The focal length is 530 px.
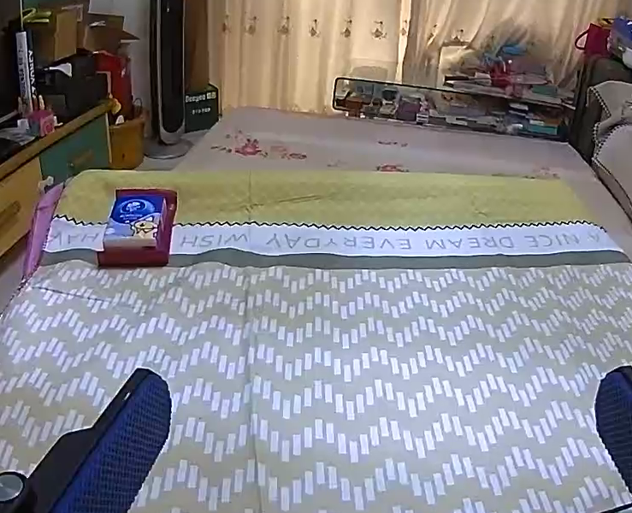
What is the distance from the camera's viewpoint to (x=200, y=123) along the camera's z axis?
269.2 centimetres

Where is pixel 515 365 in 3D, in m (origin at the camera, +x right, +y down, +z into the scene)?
(0.147, 0.083, 0.367)

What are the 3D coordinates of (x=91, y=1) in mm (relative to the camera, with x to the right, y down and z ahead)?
(-1130, -1217, 2189)

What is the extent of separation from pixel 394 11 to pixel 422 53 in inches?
11.39

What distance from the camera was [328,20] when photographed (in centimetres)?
270.9

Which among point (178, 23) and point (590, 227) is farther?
point (178, 23)

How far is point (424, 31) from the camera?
272.7 centimetres

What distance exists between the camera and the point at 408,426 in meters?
0.320

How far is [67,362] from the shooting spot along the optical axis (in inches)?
13.70

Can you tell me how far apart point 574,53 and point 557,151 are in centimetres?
71.2

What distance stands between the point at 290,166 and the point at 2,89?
1.208 m

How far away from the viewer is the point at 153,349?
1.213 ft

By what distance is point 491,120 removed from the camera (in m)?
2.473

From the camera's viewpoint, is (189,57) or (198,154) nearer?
(198,154)

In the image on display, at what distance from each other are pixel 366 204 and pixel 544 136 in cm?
224.8

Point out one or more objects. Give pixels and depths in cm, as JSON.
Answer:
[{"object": "blue printed lid", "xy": [138, 227], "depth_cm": 45.8}]

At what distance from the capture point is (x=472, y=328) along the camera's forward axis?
40.3cm

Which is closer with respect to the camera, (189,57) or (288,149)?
(288,149)
